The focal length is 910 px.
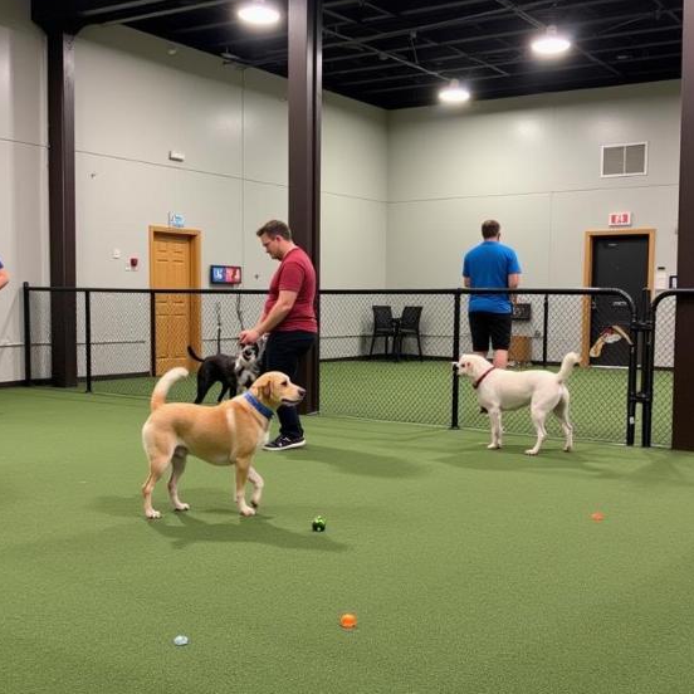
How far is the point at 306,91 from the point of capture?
9305mm

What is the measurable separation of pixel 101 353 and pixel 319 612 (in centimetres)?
1000

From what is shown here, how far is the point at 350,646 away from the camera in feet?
9.90

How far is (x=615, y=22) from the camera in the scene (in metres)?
12.9

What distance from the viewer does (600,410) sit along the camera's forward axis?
9.70m

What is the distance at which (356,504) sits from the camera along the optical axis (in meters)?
5.20

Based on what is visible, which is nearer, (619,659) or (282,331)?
(619,659)

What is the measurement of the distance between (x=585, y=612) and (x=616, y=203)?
13.7 metres

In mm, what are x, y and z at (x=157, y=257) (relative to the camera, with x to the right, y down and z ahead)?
(-2843, -1342, 13774)

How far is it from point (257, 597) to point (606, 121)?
14.4 meters

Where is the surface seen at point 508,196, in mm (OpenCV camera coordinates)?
(3006, -2781, 17030)

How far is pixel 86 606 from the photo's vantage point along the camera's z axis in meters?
3.40

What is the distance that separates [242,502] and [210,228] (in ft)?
33.6

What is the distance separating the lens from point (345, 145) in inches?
684

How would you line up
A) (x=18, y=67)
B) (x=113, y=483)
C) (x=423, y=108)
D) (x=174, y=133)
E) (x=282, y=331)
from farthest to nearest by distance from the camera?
(x=423, y=108) > (x=174, y=133) > (x=18, y=67) > (x=282, y=331) > (x=113, y=483)

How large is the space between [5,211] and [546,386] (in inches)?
303

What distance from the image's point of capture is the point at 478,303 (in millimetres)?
8692

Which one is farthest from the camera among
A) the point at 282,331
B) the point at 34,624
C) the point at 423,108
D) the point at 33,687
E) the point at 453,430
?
the point at 423,108

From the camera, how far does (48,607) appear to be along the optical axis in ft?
11.1

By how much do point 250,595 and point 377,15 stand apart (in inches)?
428

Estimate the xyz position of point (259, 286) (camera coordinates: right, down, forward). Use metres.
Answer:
(-1.50, -1.04, 15.66)

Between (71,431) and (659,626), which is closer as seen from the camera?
(659,626)

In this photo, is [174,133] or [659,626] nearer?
[659,626]
